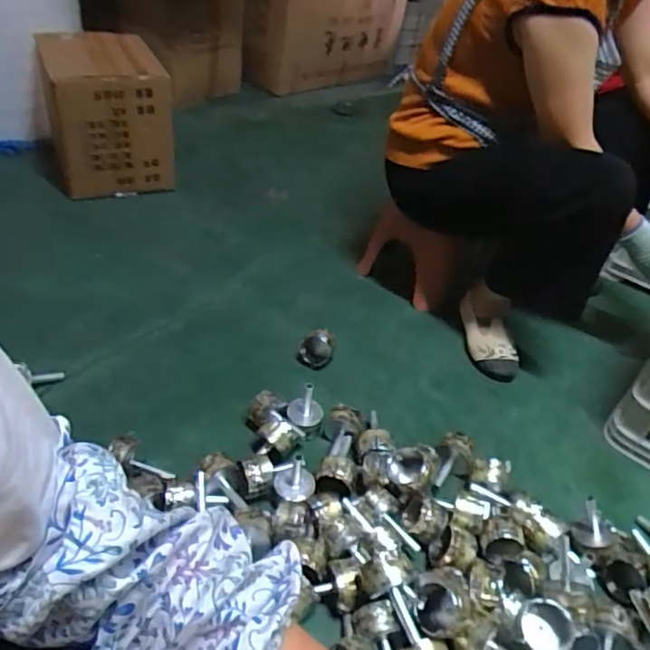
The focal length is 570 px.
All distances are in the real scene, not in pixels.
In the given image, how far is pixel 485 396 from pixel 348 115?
1.608 meters

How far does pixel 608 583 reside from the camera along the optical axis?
32.83 inches

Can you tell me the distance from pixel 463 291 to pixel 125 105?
3.186ft

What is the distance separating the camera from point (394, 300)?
1352 mm

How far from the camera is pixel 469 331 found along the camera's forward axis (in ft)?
3.983

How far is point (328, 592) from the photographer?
762 millimetres

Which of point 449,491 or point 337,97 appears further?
point 337,97

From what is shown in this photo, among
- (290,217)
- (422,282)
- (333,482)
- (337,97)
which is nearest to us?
(333,482)

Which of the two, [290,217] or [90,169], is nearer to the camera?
[90,169]

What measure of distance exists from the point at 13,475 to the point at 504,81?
3.365ft

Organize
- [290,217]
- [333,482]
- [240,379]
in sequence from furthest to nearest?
1. [290,217]
2. [240,379]
3. [333,482]

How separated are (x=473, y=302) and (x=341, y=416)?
0.434m

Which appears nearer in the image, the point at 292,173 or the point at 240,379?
the point at 240,379

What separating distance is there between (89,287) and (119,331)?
195 millimetres

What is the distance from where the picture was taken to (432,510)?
833 mm

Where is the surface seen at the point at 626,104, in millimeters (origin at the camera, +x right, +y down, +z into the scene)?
(598, -437, 1128)

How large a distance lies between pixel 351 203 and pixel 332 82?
38.98 inches

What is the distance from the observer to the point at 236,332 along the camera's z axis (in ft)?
3.812

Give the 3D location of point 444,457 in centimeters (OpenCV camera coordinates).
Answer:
(20.4, 22.7, 97.6)

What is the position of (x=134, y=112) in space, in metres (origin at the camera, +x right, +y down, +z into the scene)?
(-0.496, -0.553, 1.484)

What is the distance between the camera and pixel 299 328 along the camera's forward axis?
1205 millimetres

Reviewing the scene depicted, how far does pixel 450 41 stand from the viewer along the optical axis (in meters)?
1.021

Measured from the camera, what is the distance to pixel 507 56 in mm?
982
